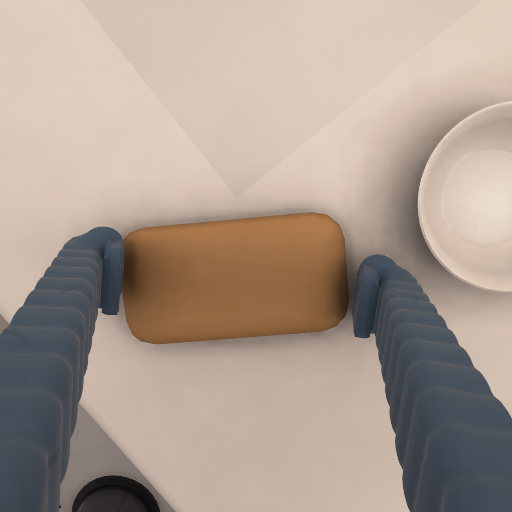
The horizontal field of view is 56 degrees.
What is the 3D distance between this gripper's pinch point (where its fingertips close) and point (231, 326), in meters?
0.03

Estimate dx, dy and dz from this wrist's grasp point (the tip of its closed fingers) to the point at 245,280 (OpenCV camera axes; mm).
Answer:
(3, 1, 0)

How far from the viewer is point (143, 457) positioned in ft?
1.17

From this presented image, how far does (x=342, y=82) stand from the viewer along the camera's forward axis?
1.011 ft

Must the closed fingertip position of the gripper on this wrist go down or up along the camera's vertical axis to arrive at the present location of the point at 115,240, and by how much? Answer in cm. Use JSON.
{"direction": "up", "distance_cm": 2.4}

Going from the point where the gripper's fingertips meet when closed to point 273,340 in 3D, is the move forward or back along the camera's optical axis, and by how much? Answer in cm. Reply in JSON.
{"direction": "forward", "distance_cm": 3.6}

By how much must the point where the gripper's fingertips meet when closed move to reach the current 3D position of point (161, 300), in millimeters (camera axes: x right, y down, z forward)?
(-51, 14, 4)

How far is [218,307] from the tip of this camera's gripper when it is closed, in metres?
0.02

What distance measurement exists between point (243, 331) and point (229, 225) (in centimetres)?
6.9

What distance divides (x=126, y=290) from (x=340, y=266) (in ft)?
0.46

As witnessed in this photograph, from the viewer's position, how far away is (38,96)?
1.040ft

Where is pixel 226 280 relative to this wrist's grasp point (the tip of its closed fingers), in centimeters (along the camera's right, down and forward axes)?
(-0.9, 0.1, 0.1)

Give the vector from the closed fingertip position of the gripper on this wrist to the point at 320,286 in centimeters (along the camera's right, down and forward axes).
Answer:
(5.0, 0.5, -0.1)

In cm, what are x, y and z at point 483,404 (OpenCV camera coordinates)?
(5.9, 3.8, 12.4)

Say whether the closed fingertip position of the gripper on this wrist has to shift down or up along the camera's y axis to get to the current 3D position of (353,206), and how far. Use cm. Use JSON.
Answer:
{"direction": "up", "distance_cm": 4.8}

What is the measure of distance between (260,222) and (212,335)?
0.08 m

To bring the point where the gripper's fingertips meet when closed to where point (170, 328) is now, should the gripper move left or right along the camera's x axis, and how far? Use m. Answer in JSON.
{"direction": "left", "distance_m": 0.046}

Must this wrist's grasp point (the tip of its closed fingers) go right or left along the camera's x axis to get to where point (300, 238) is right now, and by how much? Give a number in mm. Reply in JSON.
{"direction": "right", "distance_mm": 37}

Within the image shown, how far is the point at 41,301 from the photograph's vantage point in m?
0.17

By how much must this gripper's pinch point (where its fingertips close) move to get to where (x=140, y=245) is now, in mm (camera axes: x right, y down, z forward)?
(-63, -21, 1)
